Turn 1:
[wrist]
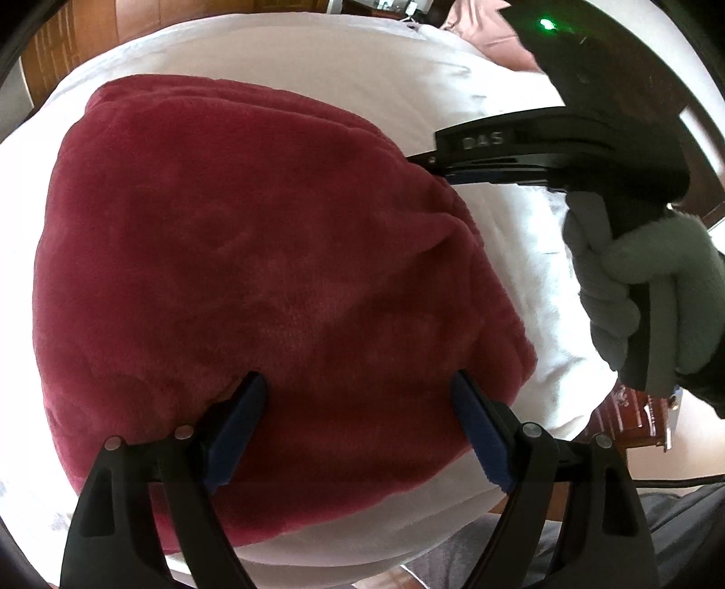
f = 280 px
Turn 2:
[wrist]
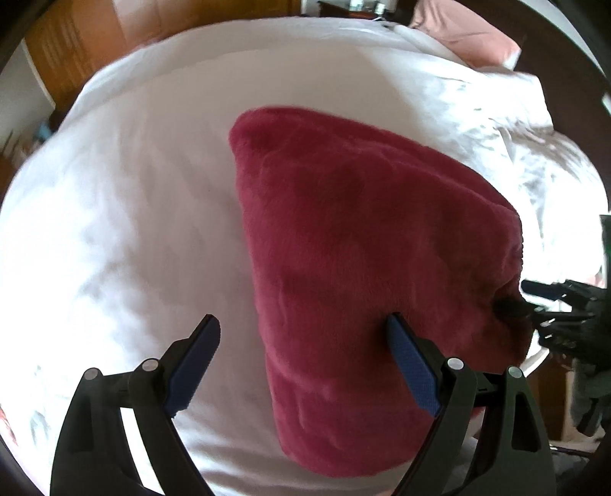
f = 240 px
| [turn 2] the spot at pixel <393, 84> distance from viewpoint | 322mm |
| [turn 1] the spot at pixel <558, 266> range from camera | 275mm |
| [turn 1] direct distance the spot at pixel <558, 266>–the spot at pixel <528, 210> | 77mm |
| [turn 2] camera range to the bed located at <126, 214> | 227mm |
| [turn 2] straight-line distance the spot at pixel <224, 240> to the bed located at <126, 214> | 137mm |
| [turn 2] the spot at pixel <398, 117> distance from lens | 296mm |
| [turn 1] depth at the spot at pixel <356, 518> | 161mm |
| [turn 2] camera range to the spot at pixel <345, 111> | 283mm |
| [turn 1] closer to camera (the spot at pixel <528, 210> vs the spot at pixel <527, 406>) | The spot at pixel <527, 406> |
